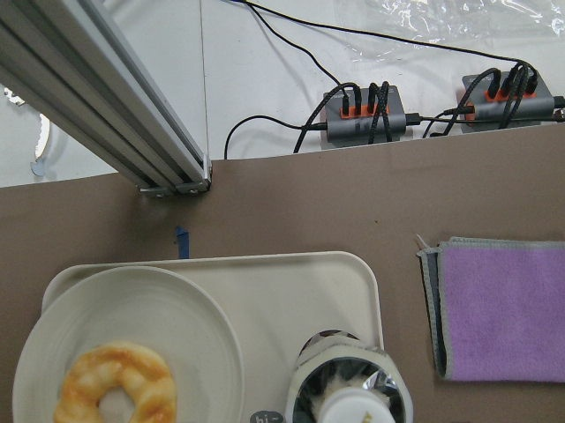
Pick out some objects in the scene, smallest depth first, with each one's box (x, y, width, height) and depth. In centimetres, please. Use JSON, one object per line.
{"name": "bread ring", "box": [53, 341, 124, 82], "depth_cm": 33.4}
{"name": "purple cloth", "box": [438, 239, 127, 143], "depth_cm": 34.7}
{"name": "white round plate", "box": [12, 266, 232, 157], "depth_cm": 37.0}
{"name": "beige tray", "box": [42, 252, 342, 171], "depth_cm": 37.1}
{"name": "blue tape piece", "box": [176, 226, 14, 33], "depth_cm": 39.4}
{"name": "clear plastic bag", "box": [335, 0, 230, 59], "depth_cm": 55.8}

